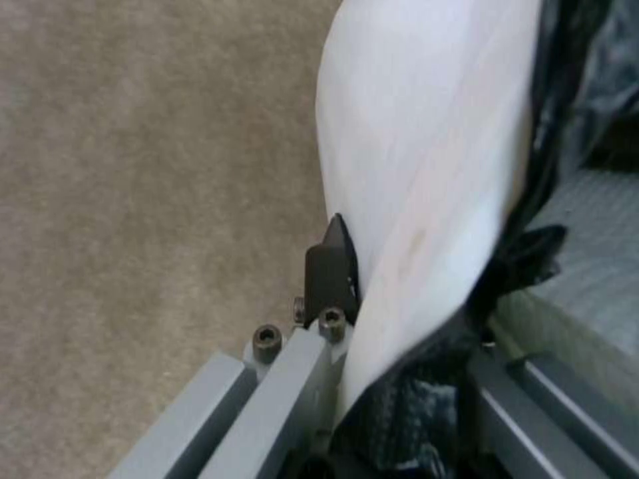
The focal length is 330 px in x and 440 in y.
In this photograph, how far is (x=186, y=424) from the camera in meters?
0.067

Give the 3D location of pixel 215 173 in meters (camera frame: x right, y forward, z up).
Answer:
(-0.106, 0.335, 0.049)

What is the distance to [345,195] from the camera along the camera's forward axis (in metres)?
0.134

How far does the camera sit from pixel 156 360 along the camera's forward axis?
1.024ft

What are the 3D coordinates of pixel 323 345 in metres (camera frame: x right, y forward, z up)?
(0.001, 0.086, -0.021)

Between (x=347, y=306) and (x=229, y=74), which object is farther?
(x=229, y=74)

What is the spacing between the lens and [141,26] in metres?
0.315

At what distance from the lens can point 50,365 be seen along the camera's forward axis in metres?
0.286

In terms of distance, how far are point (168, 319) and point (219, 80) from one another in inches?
7.42

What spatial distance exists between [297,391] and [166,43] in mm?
335

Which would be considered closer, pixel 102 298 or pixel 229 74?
pixel 102 298

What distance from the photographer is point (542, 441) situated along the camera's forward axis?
0.064 metres

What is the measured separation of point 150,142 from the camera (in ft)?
1.037

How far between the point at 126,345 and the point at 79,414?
0.187 ft

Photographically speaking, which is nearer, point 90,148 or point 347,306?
point 347,306

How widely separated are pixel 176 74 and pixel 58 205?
0.140 m

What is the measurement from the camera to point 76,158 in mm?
296
